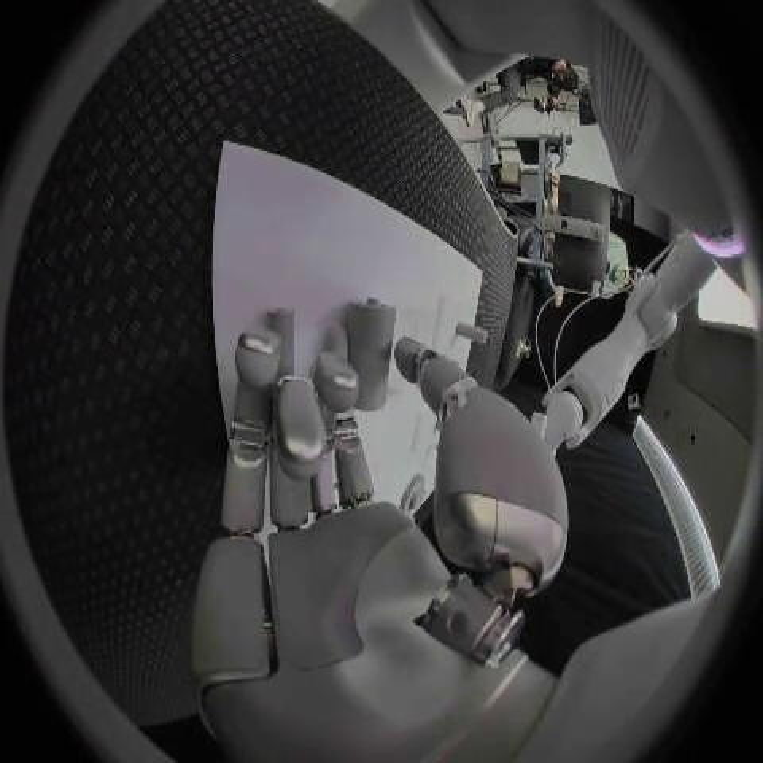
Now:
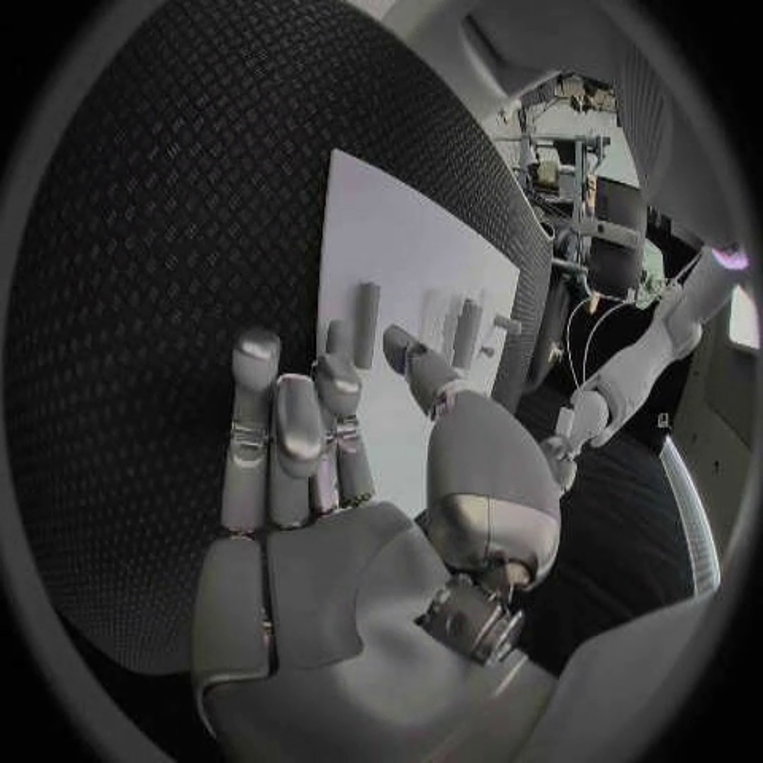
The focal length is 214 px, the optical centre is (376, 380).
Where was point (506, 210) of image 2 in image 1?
[469, 212]
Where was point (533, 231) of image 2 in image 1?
[497, 231]
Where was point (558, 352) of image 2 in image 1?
[525, 348]
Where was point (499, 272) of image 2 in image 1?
[461, 276]
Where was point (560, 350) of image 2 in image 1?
[527, 346]
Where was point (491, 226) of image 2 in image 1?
[454, 228]
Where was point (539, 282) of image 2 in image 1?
[504, 281]
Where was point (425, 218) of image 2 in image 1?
[368, 220]
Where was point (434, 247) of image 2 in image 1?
[381, 253]
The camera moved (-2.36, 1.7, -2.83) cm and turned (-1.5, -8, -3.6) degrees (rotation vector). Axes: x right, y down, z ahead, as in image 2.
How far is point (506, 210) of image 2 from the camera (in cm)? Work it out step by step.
Same point in image 1: (469, 212)
Lens distortion: too large to triangulate
Depth by eye: about 25.3 cm
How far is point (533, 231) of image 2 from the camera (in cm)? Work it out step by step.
Same point in image 1: (497, 231)
Lens distortion: too large to triangulate
Depth by eye: about 34.9 cm
